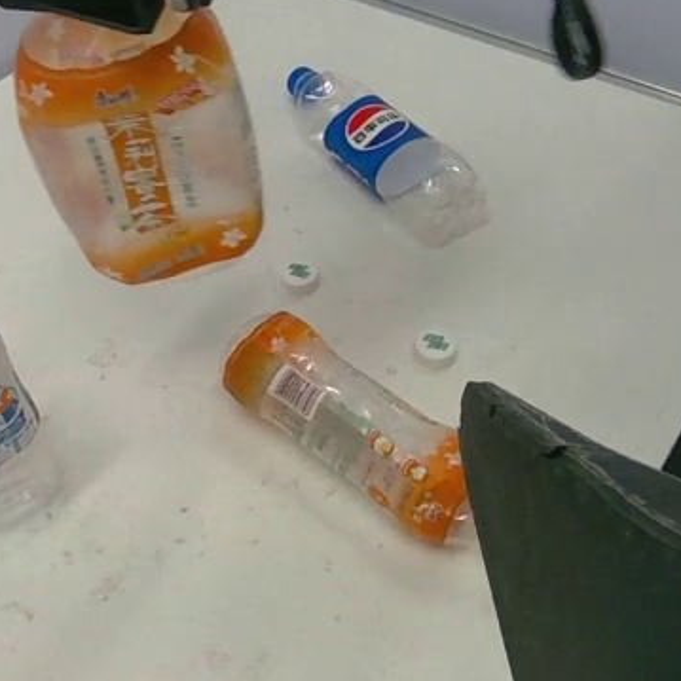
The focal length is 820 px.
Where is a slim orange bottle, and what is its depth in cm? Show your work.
Location: (131, 103)
Edges: (34, 160), (249, 120)
Apparent size = sqrt((249 - 34)^2 + (160 - 120)^2) = 219 px
Real size: about 10.2 cm
Distance from the camera = focal length * real size / apparent size = 820 * 10.2 / 219 = 38.2 cm
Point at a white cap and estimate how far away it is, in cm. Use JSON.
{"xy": [433, 344], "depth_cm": 58.2}
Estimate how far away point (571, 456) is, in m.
0.104
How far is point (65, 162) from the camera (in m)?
0.378
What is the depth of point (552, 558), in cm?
10.5
